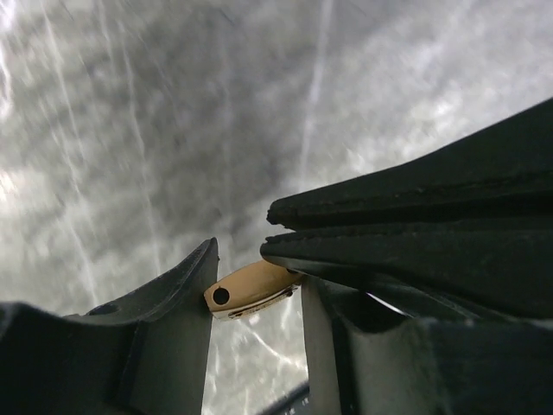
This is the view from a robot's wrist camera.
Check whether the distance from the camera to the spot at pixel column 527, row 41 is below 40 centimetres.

Yes

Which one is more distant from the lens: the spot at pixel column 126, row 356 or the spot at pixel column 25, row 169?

The spot at pixel column 25, row 169

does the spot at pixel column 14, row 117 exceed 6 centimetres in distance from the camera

Yes

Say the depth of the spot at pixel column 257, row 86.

13.3 centimetres

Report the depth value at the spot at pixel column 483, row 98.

20.7 centimetres

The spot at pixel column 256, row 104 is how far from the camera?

13.7 centimetres

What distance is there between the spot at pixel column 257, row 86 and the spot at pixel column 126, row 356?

10.9 centimetres

